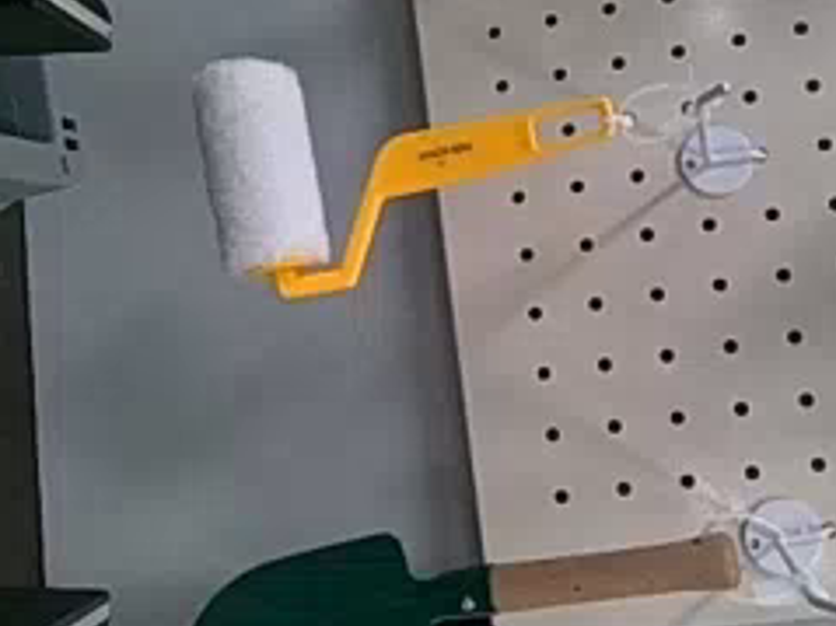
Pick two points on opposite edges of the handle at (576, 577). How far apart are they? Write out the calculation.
Real span: about 8.8 cm
Edge pixels: (491, 586), (735, 561)
Span in pixels = sqrt((735 - 491)^2 + (586 - 561)^2) = 245 px
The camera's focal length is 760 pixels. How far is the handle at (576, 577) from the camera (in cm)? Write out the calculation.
Depth = focal length * real span / span in pixels = 760 * 8.8 / 245 = 27.3 cm
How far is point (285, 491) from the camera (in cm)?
40.5
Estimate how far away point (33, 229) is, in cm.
44.7
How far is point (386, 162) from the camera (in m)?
0.293
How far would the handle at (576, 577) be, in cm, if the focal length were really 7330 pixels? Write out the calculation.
Depth = focal length * real span / span in pixels = 7330 * 8.8 / 245 = 263.3 cm
